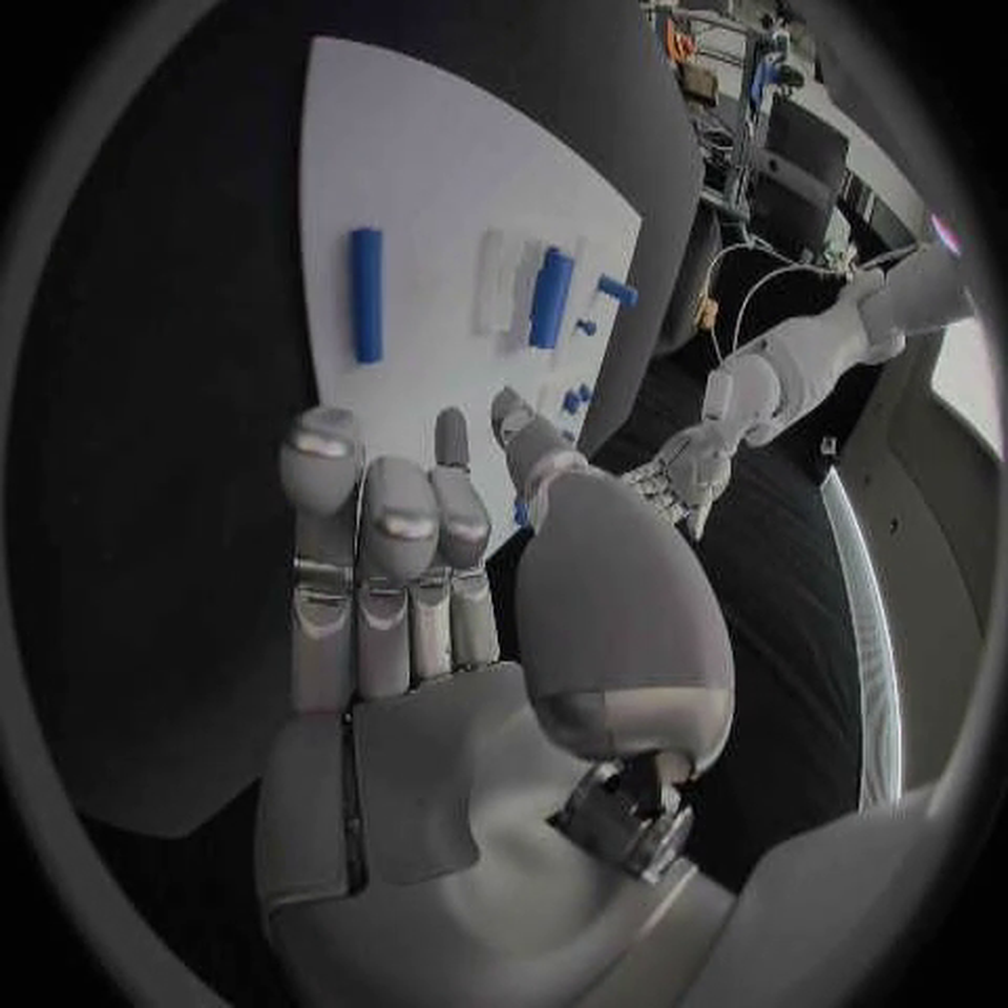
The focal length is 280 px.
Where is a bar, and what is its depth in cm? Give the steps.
Position in the image: (366, 297)
Endpoints: (365, 229), (368, 364)
Span in the image = sqrt((368 - 365)**2 + (364 - 229)**2) = 135 px
Actual span ~ 5.0 cm
Distance = focal length * actual span / span in the image = 280 * 5.0 / 135 = 10.4 cm
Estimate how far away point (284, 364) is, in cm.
10.6
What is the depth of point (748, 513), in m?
1.267
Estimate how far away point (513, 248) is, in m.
0.166
